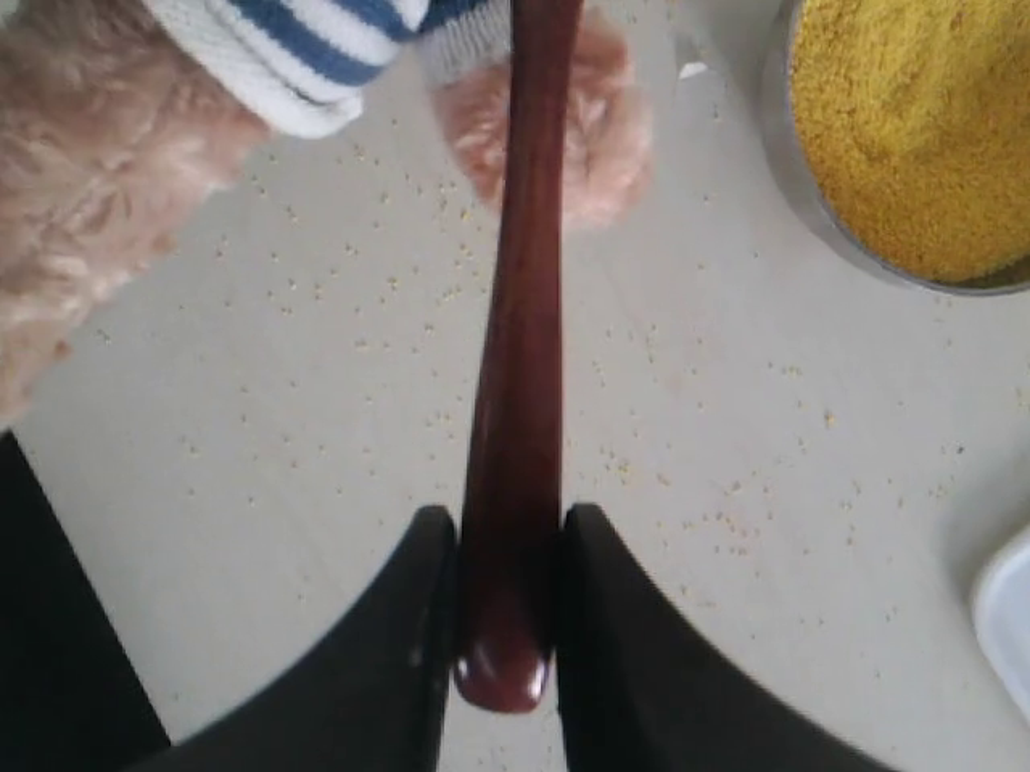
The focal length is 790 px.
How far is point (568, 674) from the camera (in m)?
0.10
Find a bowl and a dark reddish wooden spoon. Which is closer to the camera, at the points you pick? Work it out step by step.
Bowl: at (784, 153), depth ≈ 26.6 cm
Dark reddish wooden spoon: at (512, 489), depth ≈ 10.5 cm
Comparison: 10.5 < 26.6
Answer: dark reddish wooden spoon
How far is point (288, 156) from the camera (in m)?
0.31
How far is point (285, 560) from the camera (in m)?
0.32
